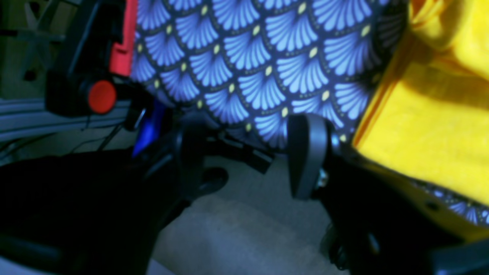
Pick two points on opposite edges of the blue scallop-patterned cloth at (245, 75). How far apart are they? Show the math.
True size ≈ 16.9 cm
Edge pixels: (131, 75), (381, 75)
Size in the image = 381 - 131 = 250 px
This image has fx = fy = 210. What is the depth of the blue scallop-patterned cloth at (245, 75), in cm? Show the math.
Distance = focal length · true size / size in the image = 210 · 16.9 / 250 = 14.2 cm
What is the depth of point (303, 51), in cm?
12.5
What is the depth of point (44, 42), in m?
1.10
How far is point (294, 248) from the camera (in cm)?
101.3
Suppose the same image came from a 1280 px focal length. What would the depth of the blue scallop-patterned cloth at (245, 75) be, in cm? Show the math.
Distance = focal length · true size / size in the image = 1280 · 16.9 / 250 = 86.5 cm
